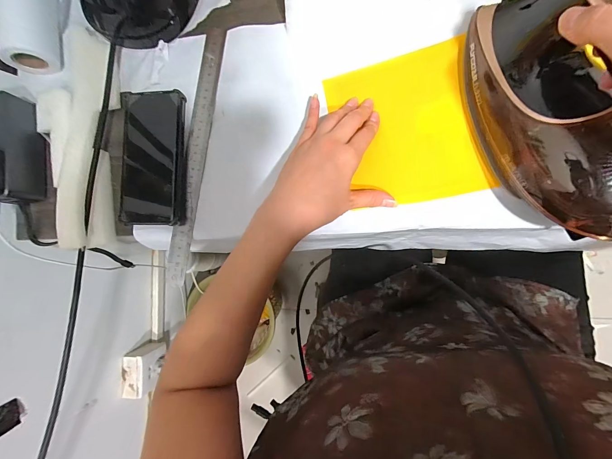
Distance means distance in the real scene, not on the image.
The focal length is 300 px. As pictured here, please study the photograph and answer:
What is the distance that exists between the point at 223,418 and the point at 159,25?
1.527 ft

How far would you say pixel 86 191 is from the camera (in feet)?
1.154

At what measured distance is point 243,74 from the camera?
0.362 meters

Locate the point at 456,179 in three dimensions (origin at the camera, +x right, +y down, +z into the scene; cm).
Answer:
(16.8, -5.6, 33.0)

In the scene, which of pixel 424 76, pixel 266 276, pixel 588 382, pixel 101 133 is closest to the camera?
pixel 588 382

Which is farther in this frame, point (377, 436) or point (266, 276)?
point (266, 276)

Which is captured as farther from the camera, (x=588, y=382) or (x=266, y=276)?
(x=266, y=276)

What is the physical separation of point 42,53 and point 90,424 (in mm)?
619

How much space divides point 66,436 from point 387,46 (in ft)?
2.575

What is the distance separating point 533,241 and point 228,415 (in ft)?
1.340

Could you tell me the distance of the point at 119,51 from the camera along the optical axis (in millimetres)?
377

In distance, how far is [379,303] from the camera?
16.75 inches

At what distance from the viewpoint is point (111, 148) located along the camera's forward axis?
1.260ft

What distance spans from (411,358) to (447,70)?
11.99 inches

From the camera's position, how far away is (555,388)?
0.185 m

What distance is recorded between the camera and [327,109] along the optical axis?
347 mm

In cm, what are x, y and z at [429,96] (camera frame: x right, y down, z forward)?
(14.0, -15.0, 33.6)

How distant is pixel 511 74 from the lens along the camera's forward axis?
10.70 inches

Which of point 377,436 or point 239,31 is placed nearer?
point 377,436

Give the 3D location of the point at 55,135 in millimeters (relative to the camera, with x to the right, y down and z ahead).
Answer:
(-319, -119, 376)

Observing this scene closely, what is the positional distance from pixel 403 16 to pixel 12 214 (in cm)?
55.6

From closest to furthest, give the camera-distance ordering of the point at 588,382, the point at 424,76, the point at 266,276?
the point at 588,382 → the point at 266,276 → the point at 424,76

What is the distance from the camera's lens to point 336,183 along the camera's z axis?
0.906 ft
